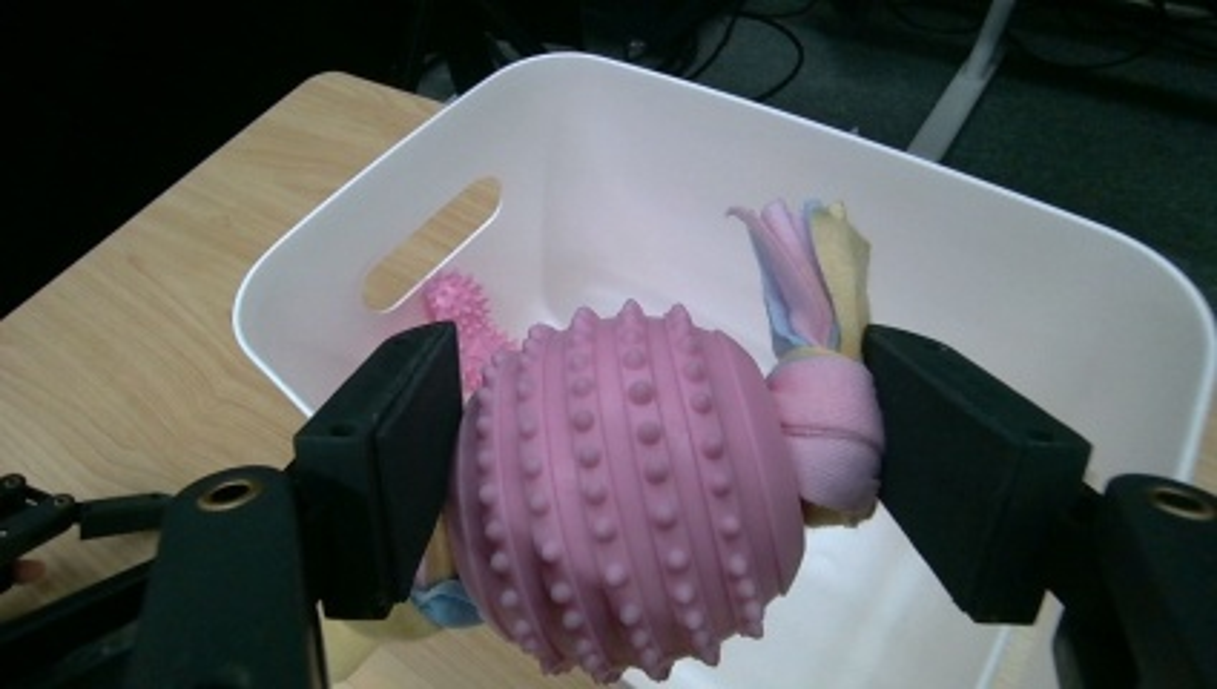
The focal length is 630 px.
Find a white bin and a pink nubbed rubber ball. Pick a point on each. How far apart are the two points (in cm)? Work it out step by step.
White bin: pixel (624, 150), depth ≈ 28.9 cm
Pink nubbed rubber ball: pixel (624, 515), depth ≈ 6.9 cm
Gap in the image plane ≈ 10.9 cm
Depth gap = 28.9 - 6.9 = 22.0 cm
Total distance = √(gap in the image plane² + depth gap²) = √(10.9² + 22.0²) = 24.6 cm
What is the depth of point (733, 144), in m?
0.249
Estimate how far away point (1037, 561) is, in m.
0.065
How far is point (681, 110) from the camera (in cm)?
25.3
